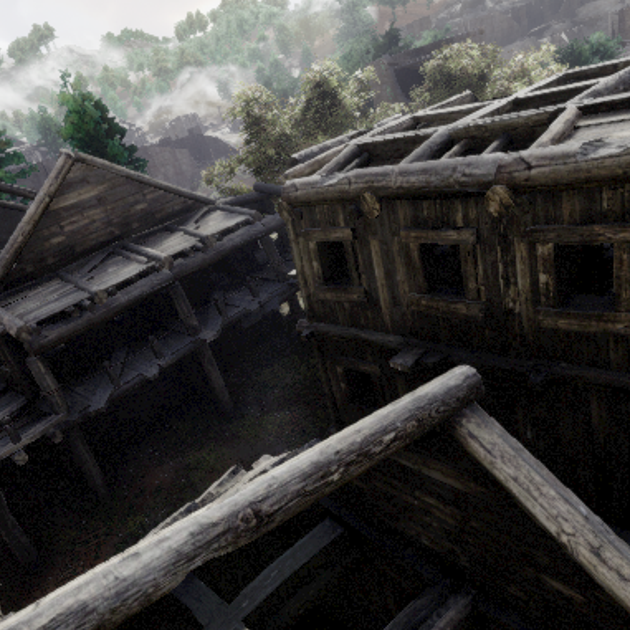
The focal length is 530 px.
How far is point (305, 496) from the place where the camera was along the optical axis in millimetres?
4615

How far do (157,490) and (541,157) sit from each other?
538 inches

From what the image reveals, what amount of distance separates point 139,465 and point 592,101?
15055 millimetres

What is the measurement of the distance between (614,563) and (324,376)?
7301mm

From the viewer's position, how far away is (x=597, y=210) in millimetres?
6360

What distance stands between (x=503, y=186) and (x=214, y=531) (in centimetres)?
549

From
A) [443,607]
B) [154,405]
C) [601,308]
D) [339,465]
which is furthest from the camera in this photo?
[154,405]

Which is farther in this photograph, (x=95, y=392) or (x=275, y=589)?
(x=95, y=392)

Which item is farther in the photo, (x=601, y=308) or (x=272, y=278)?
(x=272, y=278)

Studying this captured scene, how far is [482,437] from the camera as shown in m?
5.63

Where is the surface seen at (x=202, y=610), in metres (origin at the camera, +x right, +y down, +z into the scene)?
(-1.56, 4.08, 7.11)

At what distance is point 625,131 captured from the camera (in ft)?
22.7

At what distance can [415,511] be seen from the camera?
6.93 metres

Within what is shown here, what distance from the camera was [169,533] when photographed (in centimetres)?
410

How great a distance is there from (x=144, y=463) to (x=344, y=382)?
340 inches

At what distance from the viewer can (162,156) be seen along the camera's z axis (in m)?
59.5

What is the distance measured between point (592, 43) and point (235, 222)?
25770 millimetres

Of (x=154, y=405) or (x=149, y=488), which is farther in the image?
(x=154, y=405)

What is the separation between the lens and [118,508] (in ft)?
49.1

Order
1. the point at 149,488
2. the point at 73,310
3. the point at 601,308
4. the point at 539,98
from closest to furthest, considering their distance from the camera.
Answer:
1. the point at 601,308
2. the point at 539,98
3. the point at 73,310
4. the point at 149,488

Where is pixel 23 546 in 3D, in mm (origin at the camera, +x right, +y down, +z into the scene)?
(-7612, 6055, 13429)

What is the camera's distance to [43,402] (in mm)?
15151

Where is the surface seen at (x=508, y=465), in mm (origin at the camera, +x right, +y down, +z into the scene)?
(1986, 1558, 5454)
